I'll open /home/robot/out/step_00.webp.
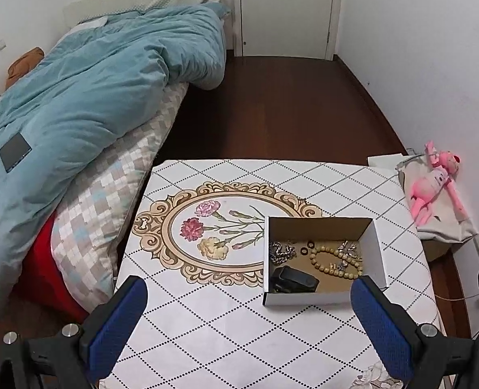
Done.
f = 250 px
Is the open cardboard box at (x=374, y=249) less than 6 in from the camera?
No
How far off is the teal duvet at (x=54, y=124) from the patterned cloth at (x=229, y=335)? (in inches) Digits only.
20.3
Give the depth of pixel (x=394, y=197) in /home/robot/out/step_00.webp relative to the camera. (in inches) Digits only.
18.2
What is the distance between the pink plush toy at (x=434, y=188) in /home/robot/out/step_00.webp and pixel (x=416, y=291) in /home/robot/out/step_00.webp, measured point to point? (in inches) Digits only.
23.1
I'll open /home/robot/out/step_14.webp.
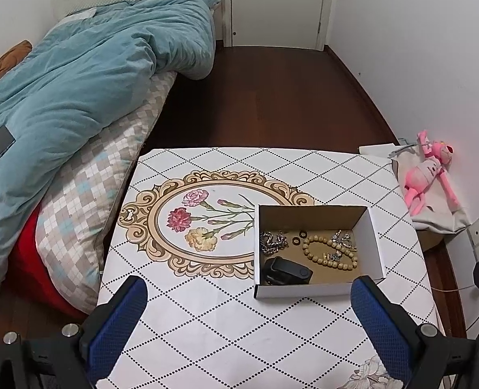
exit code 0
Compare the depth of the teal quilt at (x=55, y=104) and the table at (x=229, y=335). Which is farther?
teal quilt
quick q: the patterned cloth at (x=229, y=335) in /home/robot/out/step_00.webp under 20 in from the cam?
Yes
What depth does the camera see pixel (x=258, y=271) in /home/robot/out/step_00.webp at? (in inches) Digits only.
15.1
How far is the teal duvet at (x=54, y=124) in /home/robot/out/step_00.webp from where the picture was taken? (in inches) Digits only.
15.7
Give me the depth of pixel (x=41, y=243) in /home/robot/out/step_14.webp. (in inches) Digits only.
13.4
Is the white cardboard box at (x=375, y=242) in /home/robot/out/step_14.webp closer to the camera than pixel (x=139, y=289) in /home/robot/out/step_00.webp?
No
